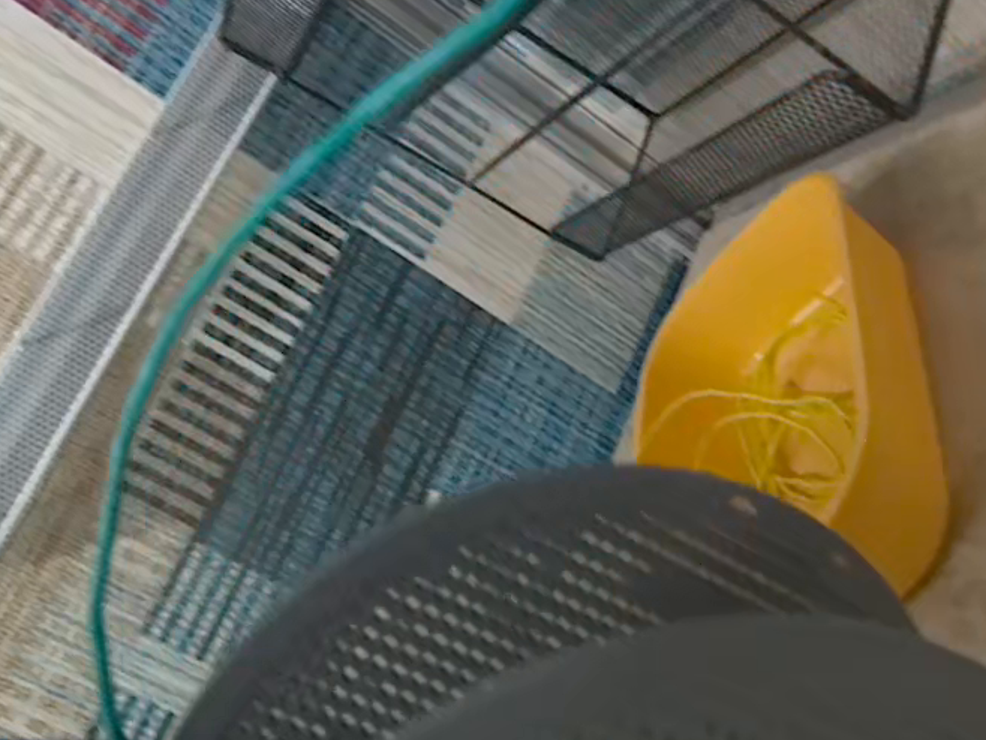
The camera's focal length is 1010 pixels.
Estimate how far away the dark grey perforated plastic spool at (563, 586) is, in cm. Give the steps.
True size ≈ 13.0 cm
Endpoints: (223, 665), (823, 527)
Apparent size = √((823 − 223)² + (665 − 527)²) = 616 px
Distance from the camera = focal length × true size / apparent size = 1010 × 13.0 / 616 = 21.3 cm
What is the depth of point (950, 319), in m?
0.492
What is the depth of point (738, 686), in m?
0.156
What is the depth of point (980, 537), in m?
0.410
